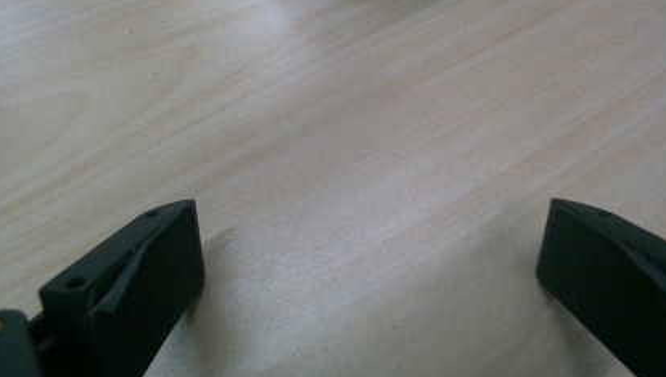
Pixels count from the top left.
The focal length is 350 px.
Prompt: I'd like to know which is nearer the camera: the surface at <610, 261> or the surface at <488, 21>.
Response: surface at <610, 261>

Prompt: In this picture, how far from the camera is the surface at <296, 161>, in metres?
Response: 0.114

Prompt: In terms of depth, which comes first from the camera: the surface at <649, 108> or the surface at <282, 319>?
Response: surface at <282, 319>

Prompt: Determine the distance from the surface at <649, 108> to the surface at <488, 21>. [metres]
Response: 0.067

Prompt: What's the additional depth of the surface at <172, 52> compared with the surface at <385, 165>, in metres?
Response: 0.023

Prompt: Can you measure the surface at <296, 161> to the surface at <385, 165>, in metres?
Response: 0.029

Prompt: Estimate the distance that separates the surface at <172, 52> and the surface at <610, 261>. [metres]
Response: 0.151

